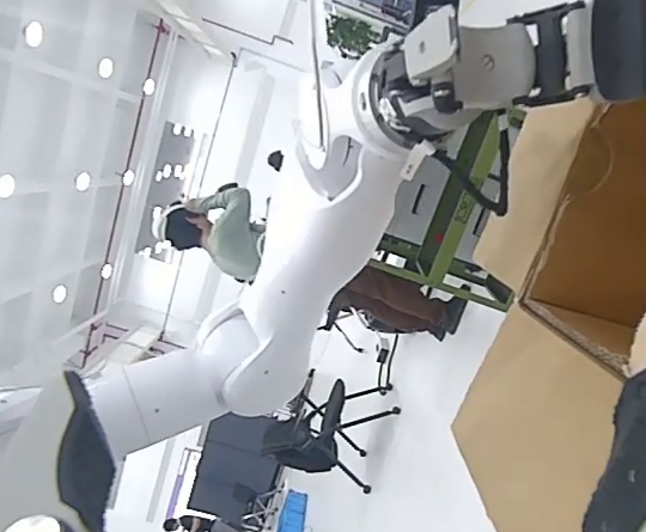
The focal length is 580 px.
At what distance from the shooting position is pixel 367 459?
3.699m

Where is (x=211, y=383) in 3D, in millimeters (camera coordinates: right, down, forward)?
(-105, 107, 515)

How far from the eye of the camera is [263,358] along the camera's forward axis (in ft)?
1.667

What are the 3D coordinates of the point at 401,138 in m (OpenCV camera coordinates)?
(0.047, -0.081, 0.381)

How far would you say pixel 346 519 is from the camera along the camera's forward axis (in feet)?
11.998

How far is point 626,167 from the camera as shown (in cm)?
40.2

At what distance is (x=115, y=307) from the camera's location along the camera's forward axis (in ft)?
22.042

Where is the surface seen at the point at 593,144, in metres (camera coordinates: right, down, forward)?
(0.191, -0.088, 0.408)

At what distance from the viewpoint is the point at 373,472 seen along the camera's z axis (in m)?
3.501

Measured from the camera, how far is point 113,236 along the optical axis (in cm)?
686.2

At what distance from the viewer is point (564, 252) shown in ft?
1.391

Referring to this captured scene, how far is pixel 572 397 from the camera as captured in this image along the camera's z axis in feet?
1.007
